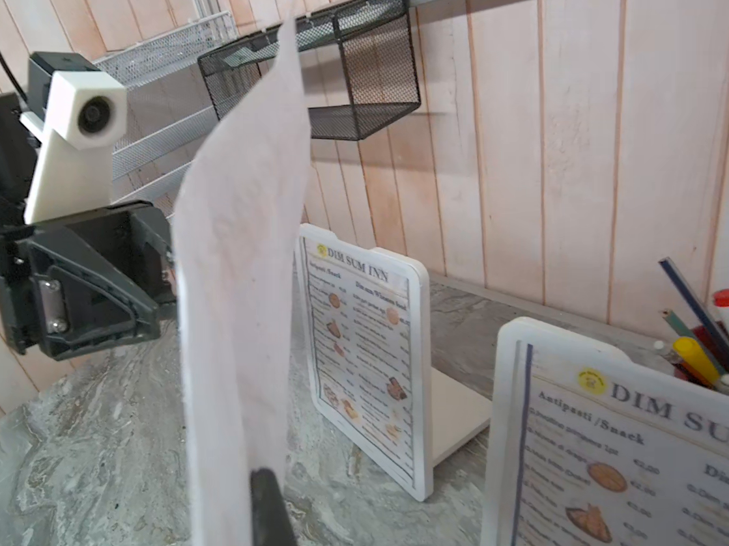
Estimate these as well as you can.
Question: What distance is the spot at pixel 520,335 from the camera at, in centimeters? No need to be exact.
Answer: It's about 28 centimeters away.

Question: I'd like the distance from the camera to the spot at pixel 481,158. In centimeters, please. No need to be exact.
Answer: Its depth is about 61 centimeters.

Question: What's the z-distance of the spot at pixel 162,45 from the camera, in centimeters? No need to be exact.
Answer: Approximately 63 centimeters.

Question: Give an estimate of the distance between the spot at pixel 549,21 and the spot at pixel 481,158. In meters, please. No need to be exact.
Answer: About 0.16 meters apart.

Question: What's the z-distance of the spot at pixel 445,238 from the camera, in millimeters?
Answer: I'd estimate 707 millimeters.

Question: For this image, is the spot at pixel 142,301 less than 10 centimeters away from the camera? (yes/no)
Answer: No.

